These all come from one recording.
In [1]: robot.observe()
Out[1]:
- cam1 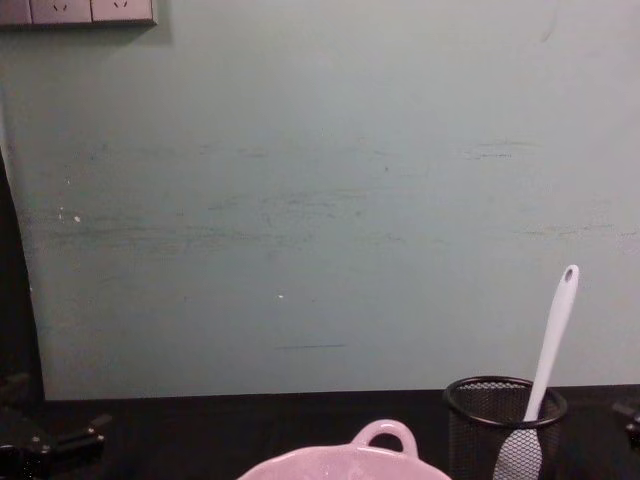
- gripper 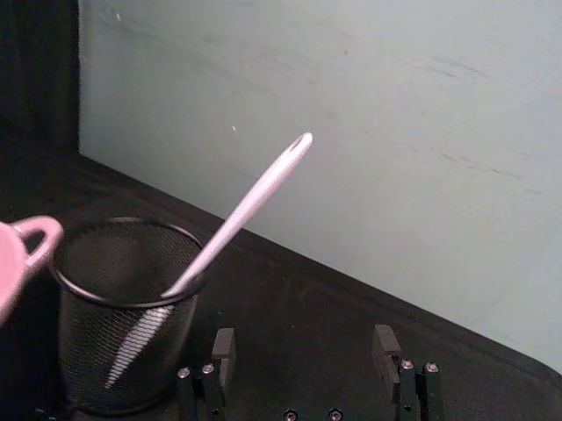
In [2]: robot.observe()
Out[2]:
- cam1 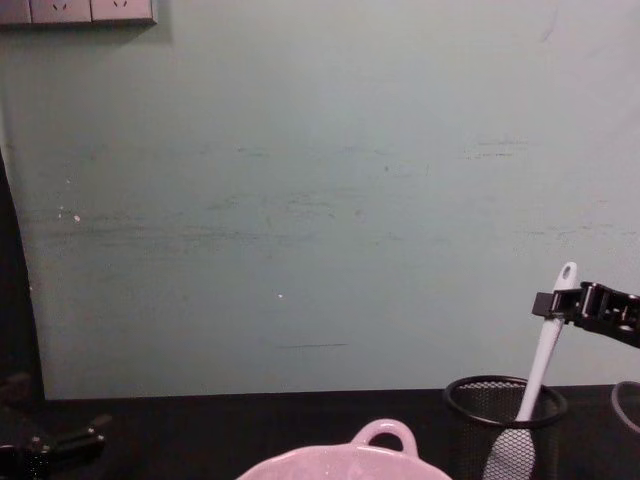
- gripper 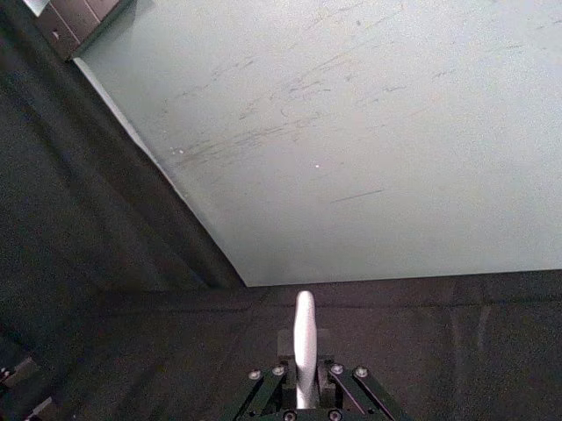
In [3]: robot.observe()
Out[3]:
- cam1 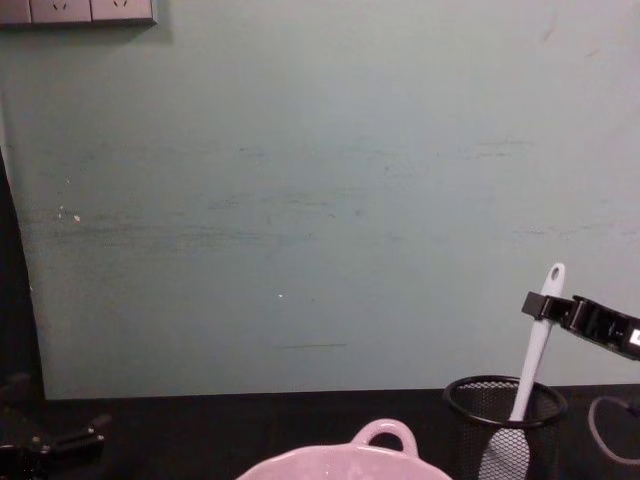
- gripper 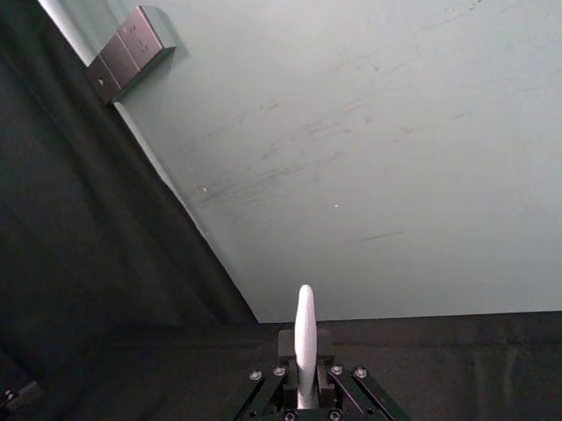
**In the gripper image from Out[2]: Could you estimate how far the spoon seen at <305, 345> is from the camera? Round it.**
14 centimetres

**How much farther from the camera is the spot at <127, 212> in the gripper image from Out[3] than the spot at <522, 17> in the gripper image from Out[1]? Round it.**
35 centimetres

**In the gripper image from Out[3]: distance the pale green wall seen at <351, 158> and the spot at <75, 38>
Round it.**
71 centimetres

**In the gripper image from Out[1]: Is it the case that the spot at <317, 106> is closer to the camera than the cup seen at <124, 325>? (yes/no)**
no

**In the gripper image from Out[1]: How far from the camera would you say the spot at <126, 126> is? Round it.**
85 centimetres

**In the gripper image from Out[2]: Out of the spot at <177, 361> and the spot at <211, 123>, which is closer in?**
the spot at <177, 361>

